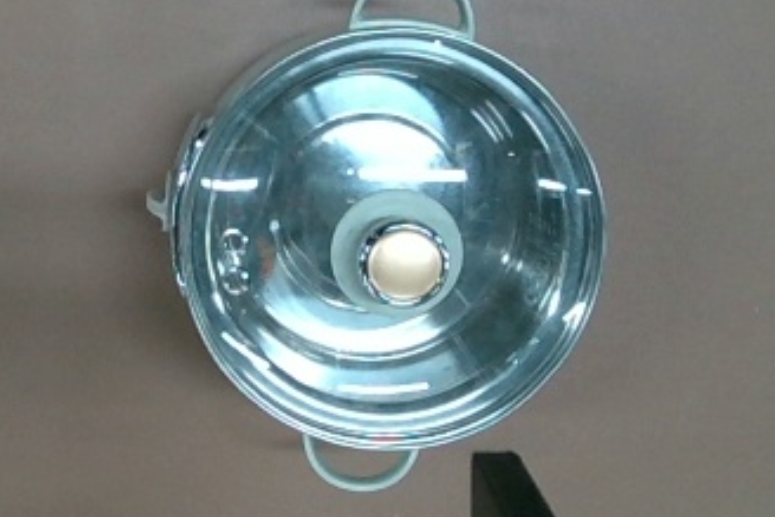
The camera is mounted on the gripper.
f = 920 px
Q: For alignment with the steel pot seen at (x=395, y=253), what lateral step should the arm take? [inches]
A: right 3.2 in
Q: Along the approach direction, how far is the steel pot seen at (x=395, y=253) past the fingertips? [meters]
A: around 0.300 m
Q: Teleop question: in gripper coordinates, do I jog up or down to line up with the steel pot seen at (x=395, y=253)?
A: down
